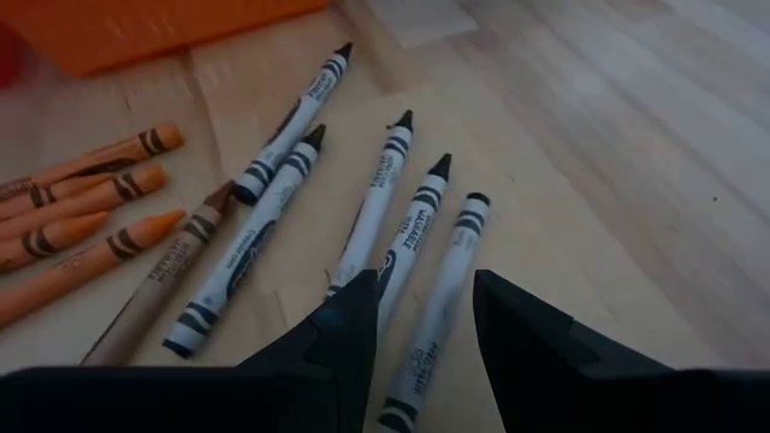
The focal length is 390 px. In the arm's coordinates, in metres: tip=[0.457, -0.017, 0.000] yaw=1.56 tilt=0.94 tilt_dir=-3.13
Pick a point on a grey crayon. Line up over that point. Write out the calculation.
Grey crayon: pixel (404, 401)
Where the gripper would land: (425, 297)
Offset right in the picture ≈ -0.007 m
Offset up in the picture ≈ -0.029 m
Picture right, in the arm's axes = (cos(yaw), sin(yaw)) = (cos(1.56), sin(1.56)) = (0.011, 1.000)
Picture up, in the arm's axes = (-sin(yaw), cos(yaw)) = (-1.000, 0.011)
Move = offset right × picture right + offset up × picture up = -0.007 × (0.011, 1.000) + (-0.029) × (-1.000, 0.011) = (0.029, -0.007) m
Goal = tip + move = (0.457, -0.017) + (0.029, -0.007) = (0.486, -0.024) m
Distance to move = √(0.029² + (-0.007)²) = 0.030 m
Lined up before moving (within 0.02 m)? 0.030 ≥ 0.02, so no
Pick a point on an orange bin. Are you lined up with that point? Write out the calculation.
Orange bin: pixel (92, 34)
Where the gripper would land: (425, 297)
Offset right in the picture ≈ -0.132 m
Offset up in the picture ≈ 0.106 m
Picture right, in the arm's axes = (cos(yaw), sin(yaw)) = (cos(1.56), sin(1.56)) = (0.011, 1.000)
Picture up, in the arm's axes = (-sin(yaw), cos(yaw)) = (-1.000, 0.011)
Move = offset right × picture right + offset up × picture up = -0.132 × (0.011, 1.000) + 0.106 × (-1.000, 0.011) = (-0.107, -0.131) m
Goal = tip + move = (0.457, -0.017) + (-0.107, -0.131) = (0.350, -0.148) m
Distance to move = √((-0.107)² + (-0.131)²) = 0.169 m
Lined up (within 0.02 m)? 0.169 ≥ 0.02, so no
